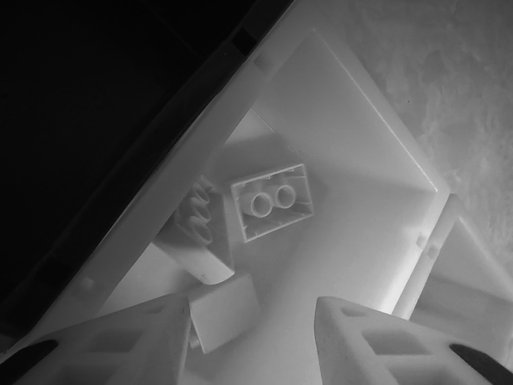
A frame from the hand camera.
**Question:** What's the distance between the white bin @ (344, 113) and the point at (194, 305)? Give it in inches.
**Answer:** 4.7in

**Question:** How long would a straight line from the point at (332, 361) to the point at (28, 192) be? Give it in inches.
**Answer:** 5.6in

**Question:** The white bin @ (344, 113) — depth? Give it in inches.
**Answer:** 5.9in

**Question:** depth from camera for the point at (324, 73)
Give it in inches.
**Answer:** 5.4in

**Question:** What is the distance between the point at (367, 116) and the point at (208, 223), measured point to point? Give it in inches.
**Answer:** 3.5in

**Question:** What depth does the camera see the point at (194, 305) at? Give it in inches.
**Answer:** 6.2in

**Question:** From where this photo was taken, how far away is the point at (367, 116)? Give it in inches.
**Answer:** 5.7in

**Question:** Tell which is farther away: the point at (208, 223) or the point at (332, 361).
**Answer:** the point at (208, 223)

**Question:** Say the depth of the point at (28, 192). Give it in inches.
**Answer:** 5.6in

